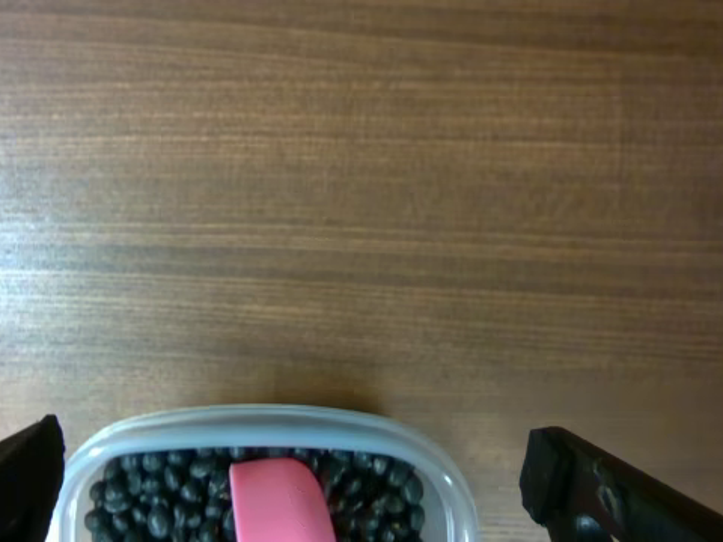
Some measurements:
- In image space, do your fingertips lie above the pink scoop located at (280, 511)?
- yes
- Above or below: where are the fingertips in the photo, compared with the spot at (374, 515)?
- above
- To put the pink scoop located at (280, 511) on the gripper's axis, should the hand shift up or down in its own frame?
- down
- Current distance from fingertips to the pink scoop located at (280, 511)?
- 9.9 centimeters
